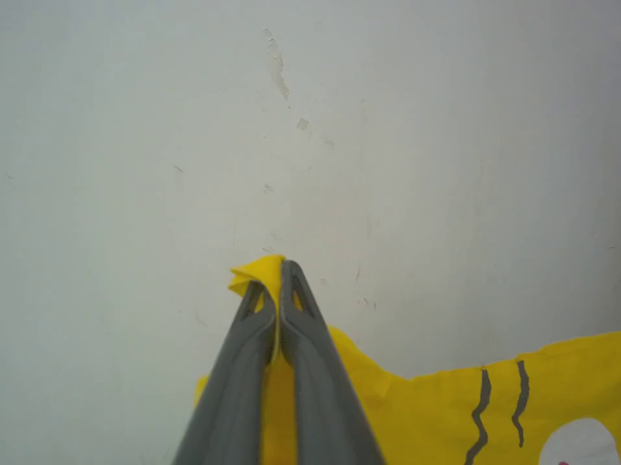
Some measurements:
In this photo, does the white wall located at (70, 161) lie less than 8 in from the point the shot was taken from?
No.

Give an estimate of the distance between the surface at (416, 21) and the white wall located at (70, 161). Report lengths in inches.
Roughly 19.9 in in a straight line.

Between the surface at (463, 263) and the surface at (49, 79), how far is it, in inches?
approx 26.3 in

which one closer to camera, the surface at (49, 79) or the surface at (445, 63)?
The surface at (49, 79), by the look of it.

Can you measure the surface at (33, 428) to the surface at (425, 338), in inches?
Around 25.2 in.

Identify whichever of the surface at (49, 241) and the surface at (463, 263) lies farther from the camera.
I'd go with the surface at (463, 263).

